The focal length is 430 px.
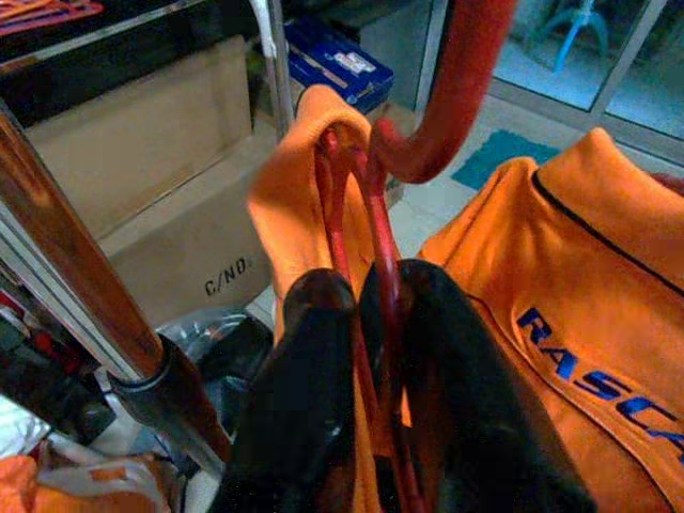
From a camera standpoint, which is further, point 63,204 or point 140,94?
point 140,94

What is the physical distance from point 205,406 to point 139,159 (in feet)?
1.81

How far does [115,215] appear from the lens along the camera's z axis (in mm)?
685

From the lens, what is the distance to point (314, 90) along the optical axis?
149 mm

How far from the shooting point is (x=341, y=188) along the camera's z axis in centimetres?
13.2

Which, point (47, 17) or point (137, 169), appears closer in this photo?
point (47, 17)

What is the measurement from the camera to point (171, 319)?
33.86 inches

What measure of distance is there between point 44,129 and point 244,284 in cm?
52.5

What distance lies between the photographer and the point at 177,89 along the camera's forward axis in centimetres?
65.3

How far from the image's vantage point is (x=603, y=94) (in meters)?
1.33

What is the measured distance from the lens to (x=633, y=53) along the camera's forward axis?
1.22m

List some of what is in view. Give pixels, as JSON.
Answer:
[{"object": "red hanger", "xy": [384, 251]}]

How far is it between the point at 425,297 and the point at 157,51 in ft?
2.02

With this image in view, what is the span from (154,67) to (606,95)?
52.28 inches

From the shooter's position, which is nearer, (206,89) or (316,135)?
(316,135)

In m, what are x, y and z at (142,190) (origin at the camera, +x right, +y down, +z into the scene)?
(-0.319, -0.098, 0.702)

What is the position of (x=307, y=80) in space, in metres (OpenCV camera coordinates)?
(-0.063, -0.335, 0.849)

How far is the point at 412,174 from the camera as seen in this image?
6.6 centimetres
